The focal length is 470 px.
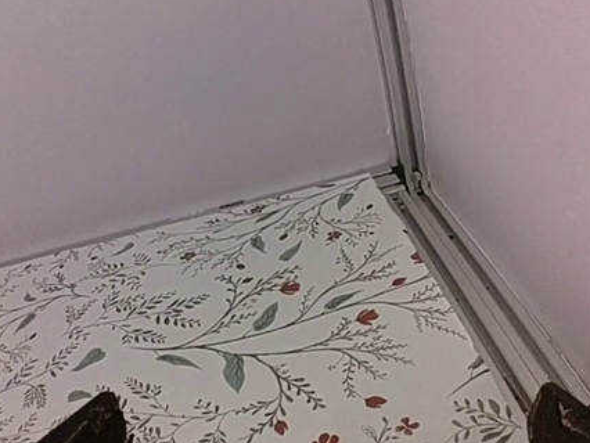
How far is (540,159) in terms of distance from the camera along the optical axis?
26.2cm

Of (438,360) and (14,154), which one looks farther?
(14,154)

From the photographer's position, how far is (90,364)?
0.342m

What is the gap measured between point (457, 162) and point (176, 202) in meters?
0.319

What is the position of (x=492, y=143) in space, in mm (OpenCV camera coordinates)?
(147, -57, 327)

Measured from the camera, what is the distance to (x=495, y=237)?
0.367m

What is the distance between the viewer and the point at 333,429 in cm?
25.2

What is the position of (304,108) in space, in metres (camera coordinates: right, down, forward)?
(0.010, -0.124, 0.511)

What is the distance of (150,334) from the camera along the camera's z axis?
36.2 cm

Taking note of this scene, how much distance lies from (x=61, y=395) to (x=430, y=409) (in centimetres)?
26.3

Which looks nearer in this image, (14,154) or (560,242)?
(560,242)

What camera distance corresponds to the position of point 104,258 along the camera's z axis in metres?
0.486

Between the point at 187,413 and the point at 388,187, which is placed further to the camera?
the point at 388,187

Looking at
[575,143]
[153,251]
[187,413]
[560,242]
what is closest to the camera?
[575,143]

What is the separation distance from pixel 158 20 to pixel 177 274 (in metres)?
0.260

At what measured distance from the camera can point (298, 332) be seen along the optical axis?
32.7 centimetres

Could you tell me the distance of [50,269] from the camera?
49.0 centimetres

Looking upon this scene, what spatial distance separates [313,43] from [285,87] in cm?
5.7

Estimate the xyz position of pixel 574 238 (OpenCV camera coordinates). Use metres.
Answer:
(0.162, 0.013, 0.244)

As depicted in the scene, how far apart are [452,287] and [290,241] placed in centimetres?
15.5

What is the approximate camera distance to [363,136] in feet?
1.747

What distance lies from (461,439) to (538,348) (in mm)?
88

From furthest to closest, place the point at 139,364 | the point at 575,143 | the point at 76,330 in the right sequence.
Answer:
the point at 76,330, the point at 139,364, the point at 575,143
